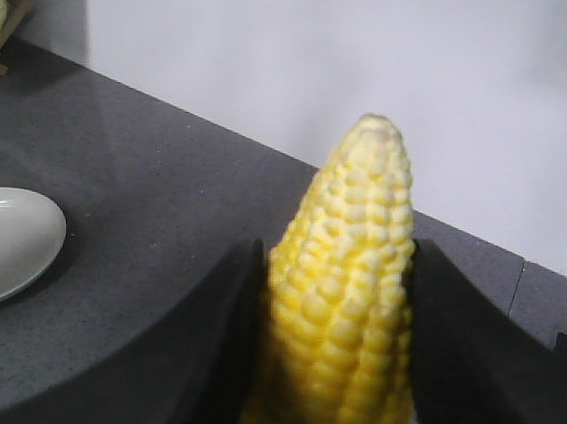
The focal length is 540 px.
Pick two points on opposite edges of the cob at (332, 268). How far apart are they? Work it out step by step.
Real size: about 2.8 cm
Edge pixels: (269, 268), (408, 270)
Size in the image = sqrt((408 - 269)^2 + (270 - 268)^2) = 139 px
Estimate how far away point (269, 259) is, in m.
0.117
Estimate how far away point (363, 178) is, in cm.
10.8
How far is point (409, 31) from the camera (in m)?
0.711
